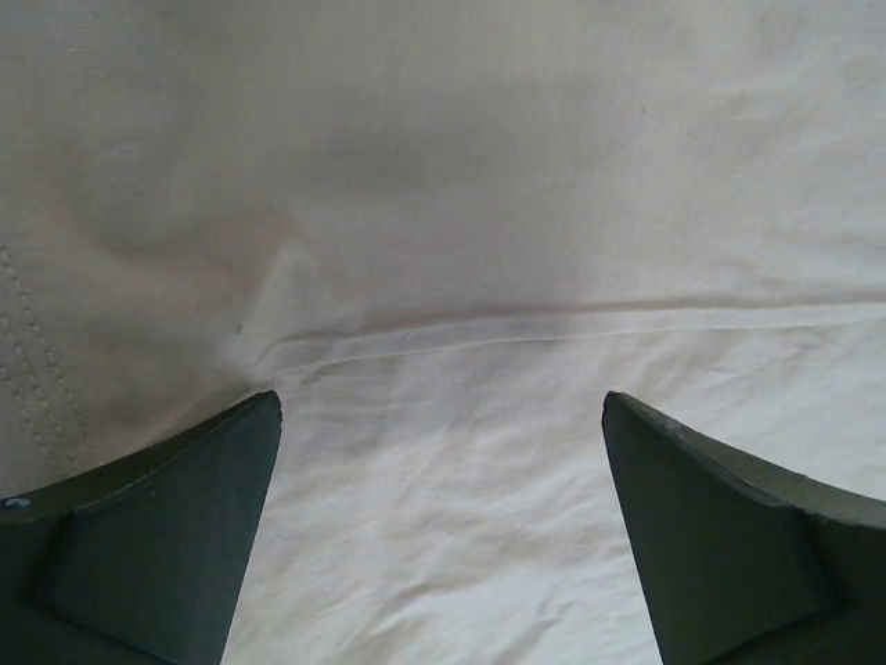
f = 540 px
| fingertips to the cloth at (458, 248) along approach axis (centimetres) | 3 |
